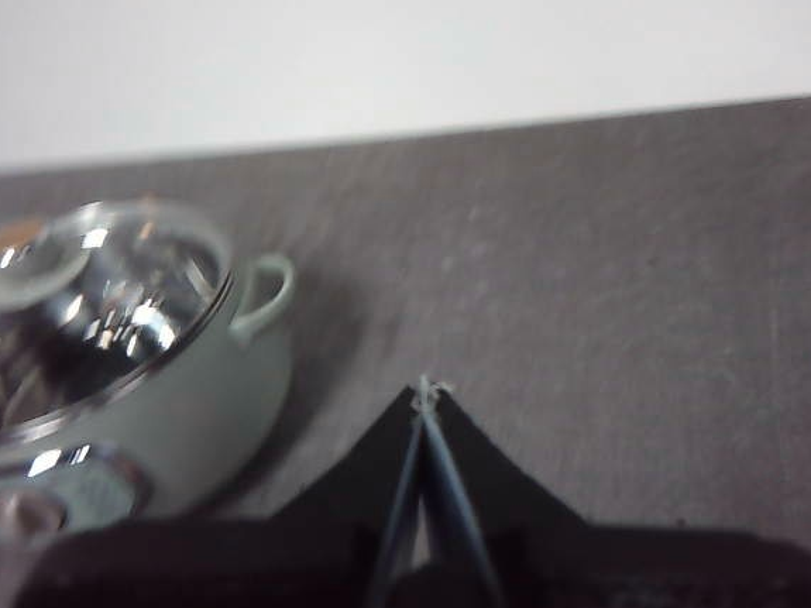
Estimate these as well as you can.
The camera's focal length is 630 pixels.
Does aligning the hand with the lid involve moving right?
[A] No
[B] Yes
A
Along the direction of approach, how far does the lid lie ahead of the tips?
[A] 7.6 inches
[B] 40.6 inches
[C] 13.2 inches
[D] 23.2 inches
C
